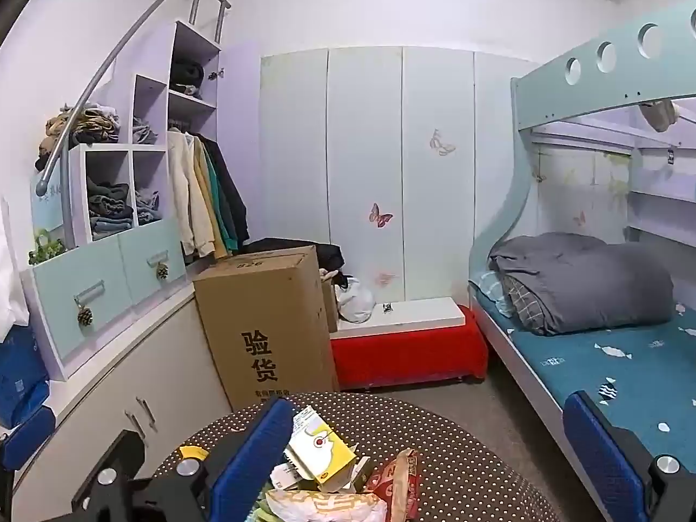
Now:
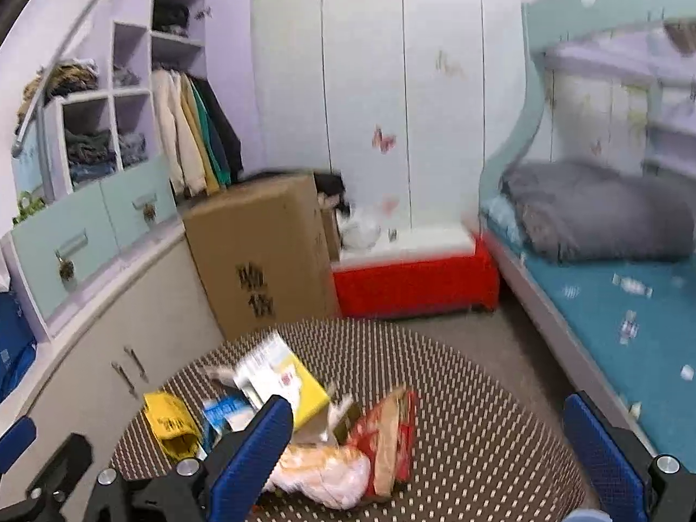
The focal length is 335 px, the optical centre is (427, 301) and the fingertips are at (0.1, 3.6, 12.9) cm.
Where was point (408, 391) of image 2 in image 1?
[414, 451]
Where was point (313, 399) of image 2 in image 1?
[342, 458]
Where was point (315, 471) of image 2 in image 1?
[345, 511]
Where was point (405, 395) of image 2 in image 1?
[412, 453]
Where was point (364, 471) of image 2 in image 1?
[382, 512]
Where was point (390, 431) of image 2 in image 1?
[402, 482]
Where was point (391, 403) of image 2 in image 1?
[402, 460]
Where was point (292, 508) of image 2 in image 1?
out of view
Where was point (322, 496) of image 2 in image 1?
out of view
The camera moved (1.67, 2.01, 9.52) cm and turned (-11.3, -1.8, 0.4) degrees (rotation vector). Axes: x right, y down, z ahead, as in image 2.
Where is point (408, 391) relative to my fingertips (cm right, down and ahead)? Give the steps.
In image 1: (414, 451)
Lens distortion: small
Without the rotation = (414, 451) rotated by (11.3, 1.8, -0.4) degrees = (426, 377)
Parallax in x = 426 - 408 = 18 px
Pixels from centre = 426 - 427 = -1 px
Depth = (focal length * move right - pixels from centre * move ahead) / parallax = (335 * 1.67 - (-1) * 9.52) / 18 = (559.45 - (-9.52)) / 18 = 568.97 / 18 = 31.6 cm
Right of the camera ~ -1.9 cm
Down from the camera ~ 8.7 cm
Offset = (right, down, depth) - fingertips = (-1.9, 8.7, 31.6) - (0.1, 3.6, 12.9) = (-2.0, 5.1, 18.7) cm
Would the fingertips close on that exact spot? no
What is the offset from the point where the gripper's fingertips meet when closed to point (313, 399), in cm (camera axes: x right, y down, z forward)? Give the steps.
In image 1: (342, 458)
Lens distortion: large, but it mostly cancels out here
Without the rotation = (342, 458) rotated by (11.3, 1.8, -0.4) degrees = (359, 383)
Parallax in x = 359 - 313 = 46 px
Pixels from centre = 359 - 427 = -68 px
Depth = (focal length * move right - pixels from centre * move ahead) / parallax = (335 * 1.67 - (-68) * 9.52) / 46 = (559.45 - (-647.36)) / 46 = 1206.81 / 46 = 26.2 cm
Right of the camera ~ -9.7 cm
Down from the camera ~ 8.3 cm
Offset = (right, down, depth) - fingertips = (-9.7, 8.3, 26.2) - (0.1, 3.6, 12.9) = (-9.8, 4.7, 13.3) cm
Would the fingertips close on that exact spot? no
